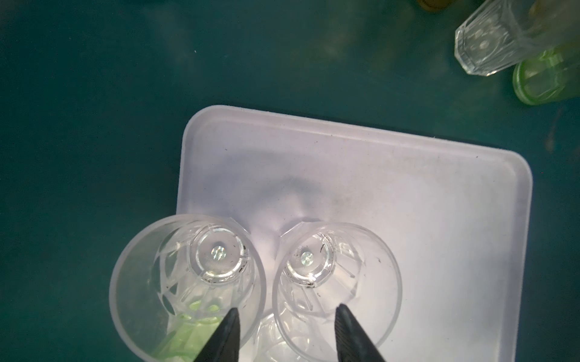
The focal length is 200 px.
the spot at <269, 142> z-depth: 20.2 centimeters
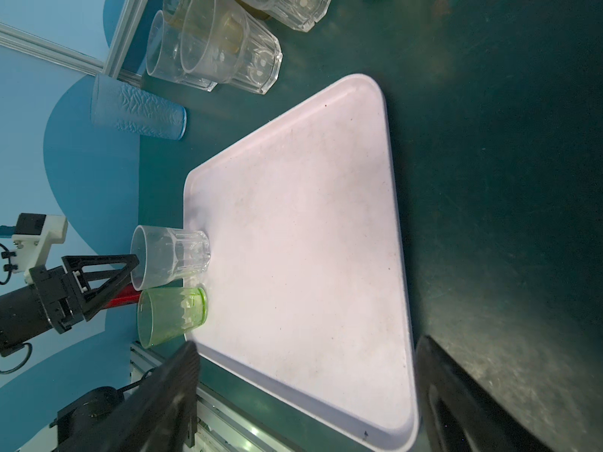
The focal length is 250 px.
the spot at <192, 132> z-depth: 46.9 centimeters
